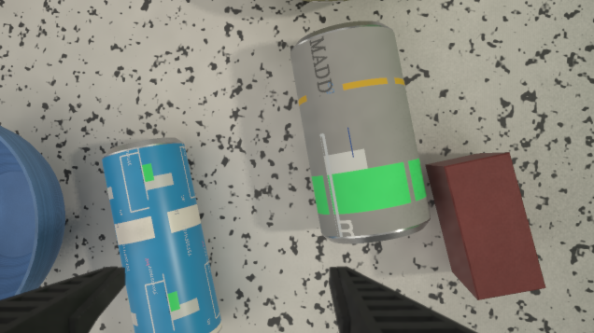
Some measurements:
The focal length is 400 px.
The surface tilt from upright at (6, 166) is 54°.
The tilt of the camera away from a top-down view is 7°.
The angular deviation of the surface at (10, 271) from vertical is 53°.
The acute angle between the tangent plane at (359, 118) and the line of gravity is 88°.
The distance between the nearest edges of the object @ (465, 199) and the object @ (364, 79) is 1 cm.
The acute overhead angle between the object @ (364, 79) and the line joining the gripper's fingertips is 80°.
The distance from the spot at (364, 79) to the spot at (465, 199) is 8 cm.
